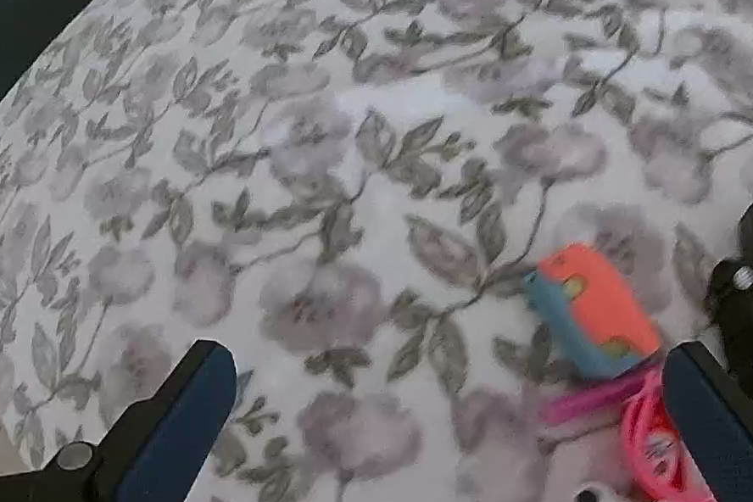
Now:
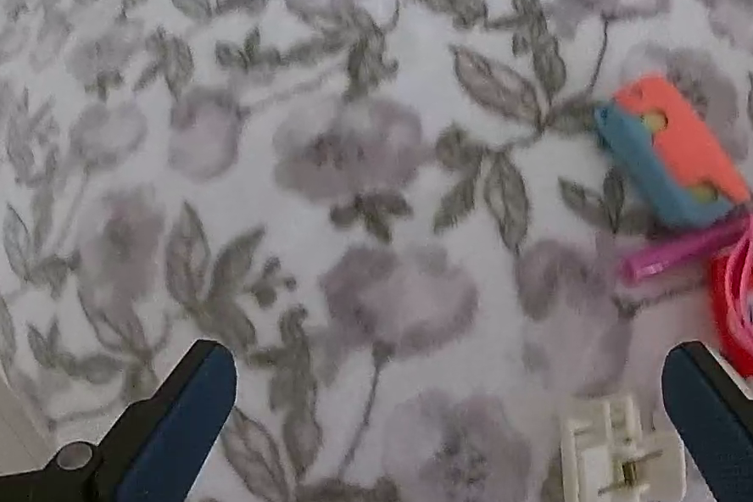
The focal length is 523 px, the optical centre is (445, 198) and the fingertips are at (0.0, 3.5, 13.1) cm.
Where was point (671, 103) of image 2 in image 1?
[591, 269]
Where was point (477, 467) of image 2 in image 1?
out of view
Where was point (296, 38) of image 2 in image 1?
[278, 203]
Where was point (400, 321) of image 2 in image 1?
[360, 453]
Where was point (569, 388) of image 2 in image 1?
out of view
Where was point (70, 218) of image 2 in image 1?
[91, 344]
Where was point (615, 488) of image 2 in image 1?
out of view
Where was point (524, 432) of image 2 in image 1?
out of view
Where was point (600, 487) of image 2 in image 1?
out of view
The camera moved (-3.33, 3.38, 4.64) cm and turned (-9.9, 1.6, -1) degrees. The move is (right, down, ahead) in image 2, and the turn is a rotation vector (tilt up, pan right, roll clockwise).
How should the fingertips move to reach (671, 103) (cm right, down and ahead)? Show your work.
Same point in image 1: (591, 269)
Lens distortion: too large to triangulate
Depth by eye ≈ 21.0 cm
Right of the camera ≈ 9.8 cm
Down from the camera ≈ -4.1 cm
Offset = (right, down, depth) − fingertips = (9.8, -4.1, 21.0) − (0.0, 3.5, 13.1) = (9.8, -7.6, 7.9) cm
Between the fingers? no
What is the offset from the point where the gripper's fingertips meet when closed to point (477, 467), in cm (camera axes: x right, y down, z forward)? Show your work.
Same point in image 1: out of view, so can't triangulate
Depth by eye ≈ 18.3 cm
Right of the camera ≈ 1.2 cm
Down from the camera ≈ 10.4 cm
Offset = (right, down, depth) − fingertips = (1.2, 10.4, 18.3) − (0.0, 3.5, 13.1) = (1.2, 6.9, 5.2) cm
Between the fingers? no
